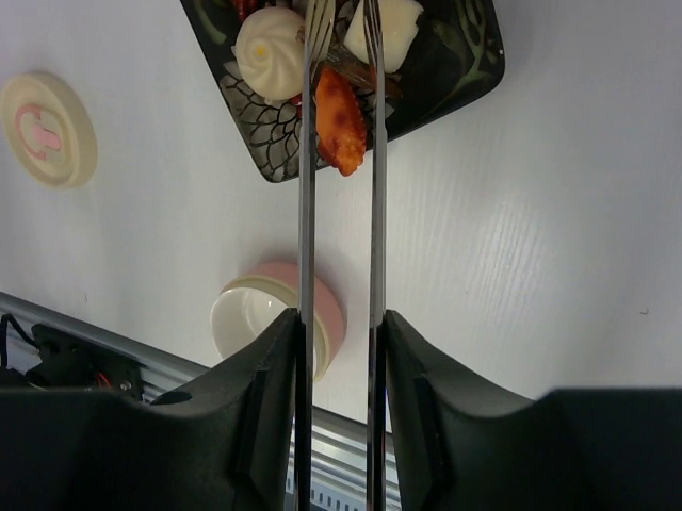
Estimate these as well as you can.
the point at (218, 285) depth: 428 mm.
the point at (648, 61) range from camera: 231 mm.
camera-to-point at (521, 232) distance: 292 mm.
measured depth of the point at (12, 326): 626 mm.
